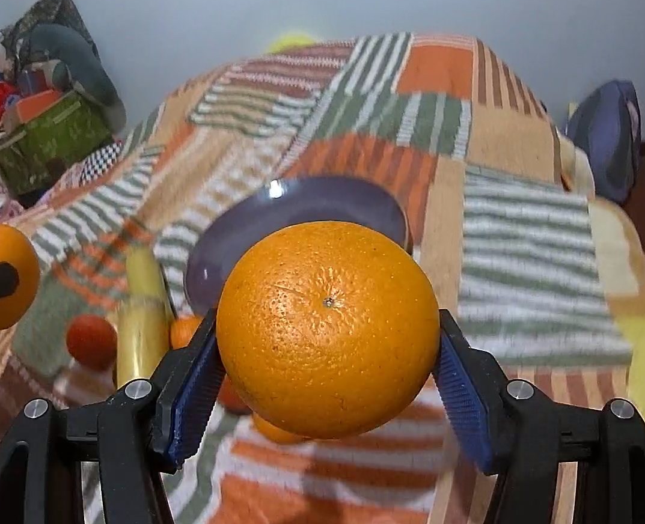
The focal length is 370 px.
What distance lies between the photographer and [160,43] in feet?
4.030

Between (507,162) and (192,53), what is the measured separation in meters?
1.341

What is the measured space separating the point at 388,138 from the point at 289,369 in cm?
38.6

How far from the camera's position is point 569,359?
0.654ft

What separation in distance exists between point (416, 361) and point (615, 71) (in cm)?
164.9

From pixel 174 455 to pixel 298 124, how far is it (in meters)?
0.464

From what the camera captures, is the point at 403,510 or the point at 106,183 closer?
the point at 403,510

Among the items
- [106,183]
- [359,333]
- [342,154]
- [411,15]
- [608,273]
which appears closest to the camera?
[359,333]

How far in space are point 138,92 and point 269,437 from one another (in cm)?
167.9

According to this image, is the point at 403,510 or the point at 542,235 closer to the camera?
the point at 403,510

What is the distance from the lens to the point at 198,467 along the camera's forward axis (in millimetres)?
191

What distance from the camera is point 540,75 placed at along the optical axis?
3.615 ft

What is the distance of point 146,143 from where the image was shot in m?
0.572

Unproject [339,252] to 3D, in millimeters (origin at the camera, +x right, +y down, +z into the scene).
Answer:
(5, -2, 98)

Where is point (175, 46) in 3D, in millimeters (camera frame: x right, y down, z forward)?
(-601, -856, 1234)

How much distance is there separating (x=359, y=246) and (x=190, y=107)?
1.777 ft

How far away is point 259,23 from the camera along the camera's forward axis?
3.758 feet

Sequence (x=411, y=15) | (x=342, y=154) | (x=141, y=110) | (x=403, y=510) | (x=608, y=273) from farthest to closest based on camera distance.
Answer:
(x=141, y=110)
(x=411, y=15)
(x=342, y=154)
(x=608, y=273)
(x=403, y=510)

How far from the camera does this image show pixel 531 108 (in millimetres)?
451

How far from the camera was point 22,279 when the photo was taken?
0.163 meters

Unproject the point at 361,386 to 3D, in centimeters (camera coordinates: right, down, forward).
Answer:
(0.9, 2.9, 8.2)

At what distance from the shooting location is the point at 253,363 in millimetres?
88

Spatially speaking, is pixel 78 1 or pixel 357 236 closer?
pixel 357 236
